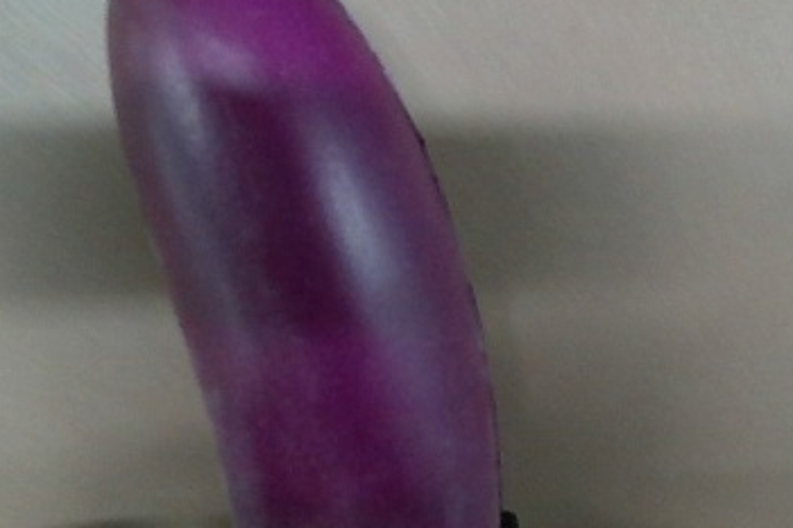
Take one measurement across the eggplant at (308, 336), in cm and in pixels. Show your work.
True size: about 3.5 cm
Edges: (194, 363), (472, 299)
Apparent size = sqrt((472 - 194)^2 + (363 - 299)^2) = 285 px
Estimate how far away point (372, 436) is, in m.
0.102
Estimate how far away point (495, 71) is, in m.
0.150
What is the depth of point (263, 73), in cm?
9.3
